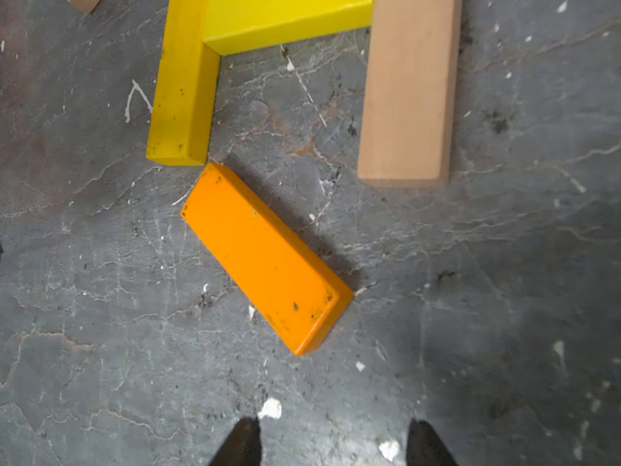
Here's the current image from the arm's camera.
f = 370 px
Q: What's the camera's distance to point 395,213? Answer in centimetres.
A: 13.9
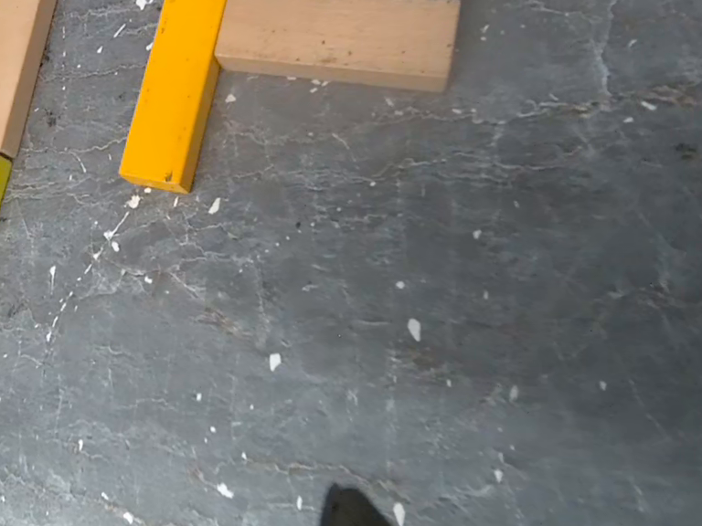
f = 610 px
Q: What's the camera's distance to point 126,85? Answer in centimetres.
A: 26.7
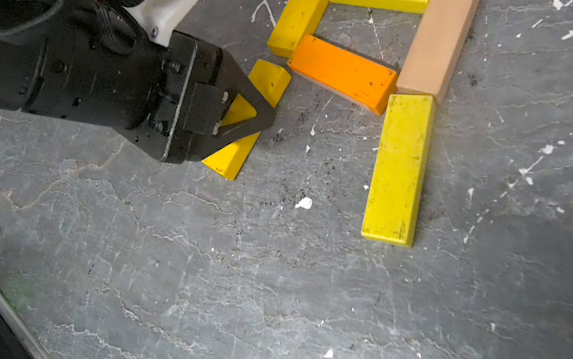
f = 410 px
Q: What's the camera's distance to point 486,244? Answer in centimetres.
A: 21.8
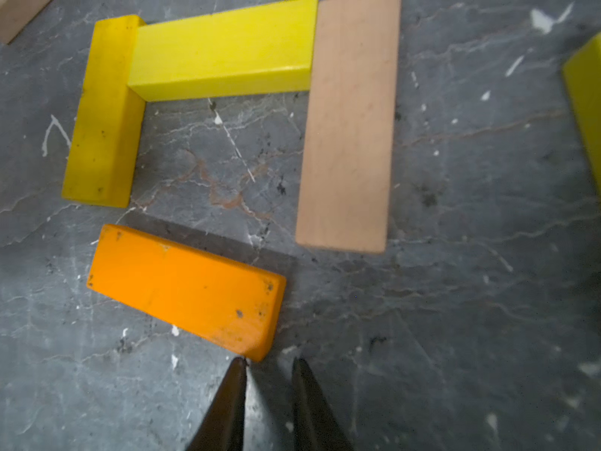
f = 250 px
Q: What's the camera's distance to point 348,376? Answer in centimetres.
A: 9.5
